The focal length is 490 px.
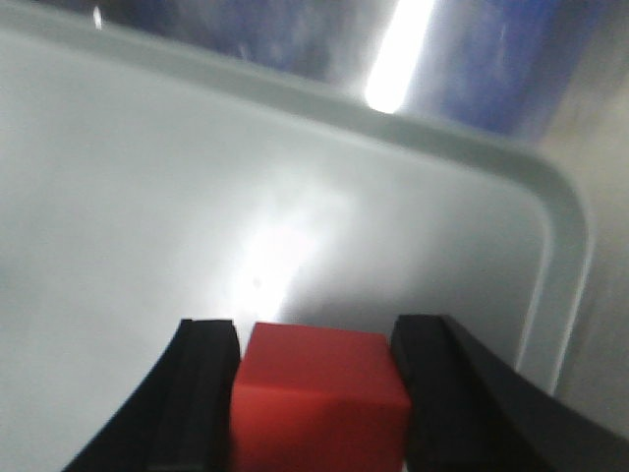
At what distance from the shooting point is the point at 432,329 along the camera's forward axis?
0.107 metres

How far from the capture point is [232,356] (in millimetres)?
102

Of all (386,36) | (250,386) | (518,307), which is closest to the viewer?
(250,386)

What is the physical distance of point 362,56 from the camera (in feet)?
0.731

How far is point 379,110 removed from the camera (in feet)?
0.639

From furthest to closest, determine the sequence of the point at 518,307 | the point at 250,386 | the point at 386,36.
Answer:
1. the point at 386,36
2. the point at 518,307
3. the point at 250,386

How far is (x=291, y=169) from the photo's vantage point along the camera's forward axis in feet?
0.705

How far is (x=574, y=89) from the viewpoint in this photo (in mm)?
210

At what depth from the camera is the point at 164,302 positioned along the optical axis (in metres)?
0.216

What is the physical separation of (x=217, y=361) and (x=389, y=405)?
3.3 cm

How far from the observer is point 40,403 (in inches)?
8.60

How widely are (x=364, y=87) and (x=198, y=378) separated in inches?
6.49

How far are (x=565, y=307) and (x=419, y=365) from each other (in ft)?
0.387

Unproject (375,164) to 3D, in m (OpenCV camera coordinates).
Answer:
(0.026, -0.024, 0.210)

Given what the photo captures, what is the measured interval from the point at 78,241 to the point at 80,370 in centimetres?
5.9

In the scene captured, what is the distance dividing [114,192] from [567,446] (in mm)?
214

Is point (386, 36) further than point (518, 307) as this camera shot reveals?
Yes

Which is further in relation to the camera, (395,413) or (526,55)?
(526,55)

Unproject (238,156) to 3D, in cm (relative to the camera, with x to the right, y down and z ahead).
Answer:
(-3.4, -2.9, 22.0)

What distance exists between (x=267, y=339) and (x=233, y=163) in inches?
5.01

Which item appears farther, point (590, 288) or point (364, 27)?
point (364, 27)

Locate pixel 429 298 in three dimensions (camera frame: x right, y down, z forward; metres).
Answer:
(0.047, 0.032, 0.201)

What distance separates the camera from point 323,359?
101 millimetres
